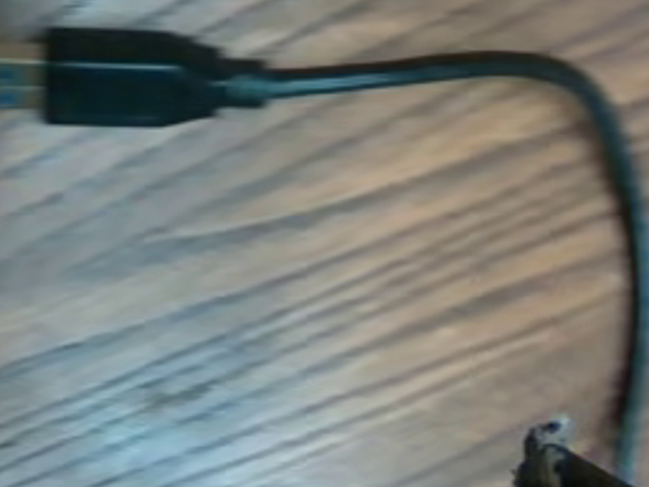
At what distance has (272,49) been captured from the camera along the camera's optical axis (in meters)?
0.146

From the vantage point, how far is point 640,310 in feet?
0.665

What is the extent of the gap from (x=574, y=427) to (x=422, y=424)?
40 mm

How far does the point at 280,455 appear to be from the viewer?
174mm

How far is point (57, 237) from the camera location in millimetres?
139

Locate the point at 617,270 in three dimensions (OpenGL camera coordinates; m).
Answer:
(0.062, -0.005, -0.196)

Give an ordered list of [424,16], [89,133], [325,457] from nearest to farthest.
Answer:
1. [89,133]
2. [424,16]
3. [325,457]

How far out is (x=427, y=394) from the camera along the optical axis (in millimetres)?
185

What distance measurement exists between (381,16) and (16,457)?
0.106m

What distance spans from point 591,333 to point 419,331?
44 mm

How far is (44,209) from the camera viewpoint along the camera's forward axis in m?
0.137

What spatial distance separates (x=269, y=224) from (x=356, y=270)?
0.070 feet

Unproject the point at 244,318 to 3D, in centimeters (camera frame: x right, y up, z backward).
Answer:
(-1.6, -1.4, -16.0)

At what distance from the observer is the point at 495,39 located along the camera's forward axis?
0.165m

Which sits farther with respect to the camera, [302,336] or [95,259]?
[302,336]

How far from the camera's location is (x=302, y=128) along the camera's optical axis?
0.504 ft

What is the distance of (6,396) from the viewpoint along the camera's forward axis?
14.4cm

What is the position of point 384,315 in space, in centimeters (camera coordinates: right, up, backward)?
(1.1, -1.4, -17.4)

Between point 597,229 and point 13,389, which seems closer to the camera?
point 13,389

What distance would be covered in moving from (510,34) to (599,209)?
4.5 centimetres

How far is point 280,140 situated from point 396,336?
50 mm

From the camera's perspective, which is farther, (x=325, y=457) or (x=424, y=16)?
(x=325, y=457)

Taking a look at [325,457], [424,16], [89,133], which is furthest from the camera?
[325,457]
